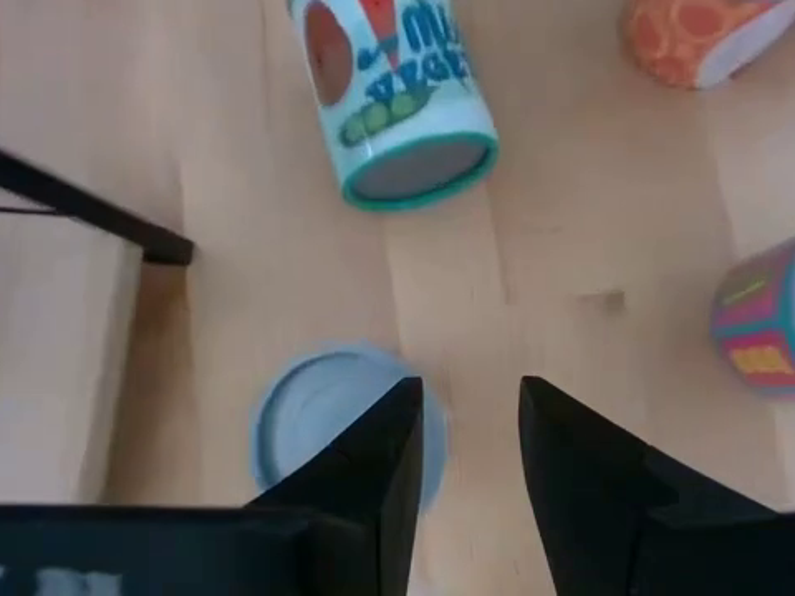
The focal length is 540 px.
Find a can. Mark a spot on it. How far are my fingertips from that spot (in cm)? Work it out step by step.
Where the fingertips would meet: at (468, 397), depth ≈ 11.0 cm
Can: at (404, 116), depth ≈ 17.5 cm
Forward = object depth - fingertip depth = 17.5 - 11.0 = 6.5 cm
Right of the fingertips ≈ -1.5 cm
Down from the fingertips ≈ -8.0 cm
Distance = √(forward² + right² + down²) = √(6.5² + (-1.5)² + (-8.0)²) = 10.4 cm
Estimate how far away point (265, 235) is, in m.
0.24
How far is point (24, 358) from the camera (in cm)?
19.8
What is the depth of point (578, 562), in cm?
7.5
